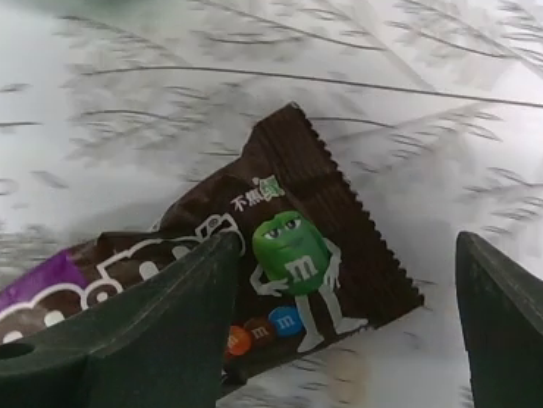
> Pick the nearer of the point at (x=203, y=97) and the point at (x=209, y=253).
The point at (x=209, y=253) is closer.
> The point at (x=203, y=97) from the point at (x=209, y=253), distance?
Roughly 1.9 inches.
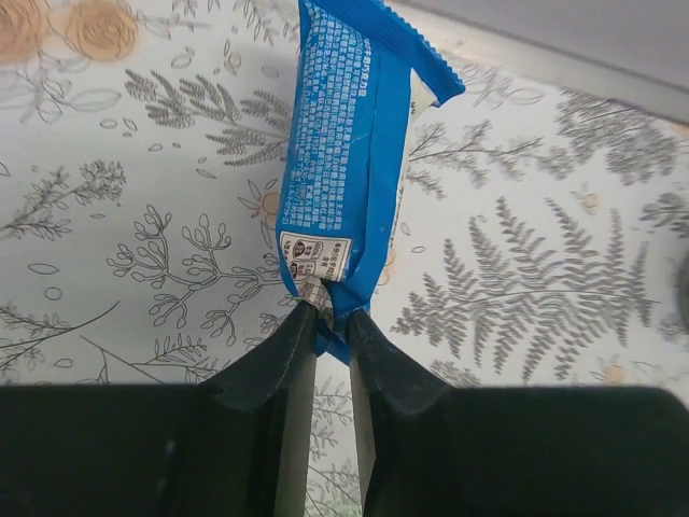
> Pick the nearer of the point at (x=577, y=351) and the point at (x=86, y=297).
The point at (x=86, y=297) is closer.
> The point at (x=540, y=241) from the point at (x=150, y=100), distance?
Roughly 8.1 inches.
